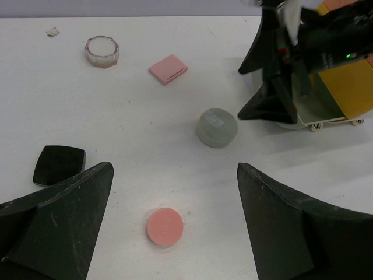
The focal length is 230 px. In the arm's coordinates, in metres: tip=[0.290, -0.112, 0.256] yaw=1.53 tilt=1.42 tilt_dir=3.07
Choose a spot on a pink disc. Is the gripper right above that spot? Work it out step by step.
Pink disc: at (165, 227)
Where the gripper would land: (148, 228)
Error right in the picture ≈ 0.026 m
Error up in the picture ≈ 0.003 m
Picture right, in the arm's axes = (cos(yaw), sin(yaw)) = (cos(1.53), sin(1.53)) = (0.041, 0.999)
Picture up, in the arm's axes = (-sin(yaw), cos(yaw)) = (-0.999, 0.041)
Move = error right × picture right + error up × picture up = 0.026 × (0.041, 0.999) + 0.003 × (-0.999, 0.041) = (-0.002, 0.026) m
Target = tip + move = (0.290, -0.112) + (-0.002, 0.026) = (0.288, -0.086) m
Distance to move = √((-0.002)² + 0.026²) = 0.026 m
Lined up (within 0.02 m)? 0.026 ≥ 0.02, so no
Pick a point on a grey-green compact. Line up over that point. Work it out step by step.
Grey-green compact: at (217, 127)
Where the gripper would land: (148, 228)
Error right in the picture ≈ 0.113 m
Error up in the picture ≈ 0.183 m
Picture right, in the arm's axes = (cos(yaw), sin(yaw)) = (cos(1.53), sin(1.53)) = (0.041, 0.999)
Picture up, in the arm's axes = (-sin(yaw), cos(yaw)) = (-0.999, 0.041)
Move = error right × picture right + error up × picture up = 0.113 × (0.041, 0.999) + 0.183 × (-0.999, 0.041) = (-0.178, 0.120) m
Target = tip + move = (0.290, -0.112) + (-0.178, 0.120) = (0.112, 0.008) m
Distance to move = √((-0.178)² + 0.120²) = 0.215 m
Lined up already (within 0.02 m)? 0.215 ≥ 0.02, so no
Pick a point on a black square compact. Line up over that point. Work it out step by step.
Black square compact: at (59, 164)
Where the gripper would land: (148, 228)
Error right in the picture ≈ -0.145 m
Error up in the picture ≈ 0.086 m
Picture right, in the arm's axes = (cos(yaw), sin(yaw)) = (cos(1.53), sin(1.53)) = (0.041, 0.999)
Picture up, in the arm's axes = (-sin(yaw), cos(yaw)) = (-0.999, 0.041)
Move = error right × picture right + error up × picture up = -0.145 × (0.041, 0.999) + 0.086 × (-0.999, 0.041) = (-0.092, -0.141) m
Target = tip + move = (0.290, -0.112) + (-0.092, -0.141) = (0.198, -0.253) m
Distance to move = √((-0.092)² + (-0.141)²) = 0.168 m
Lined up already (within 0.02 m)? 0.168 ≥ 0.02, so no
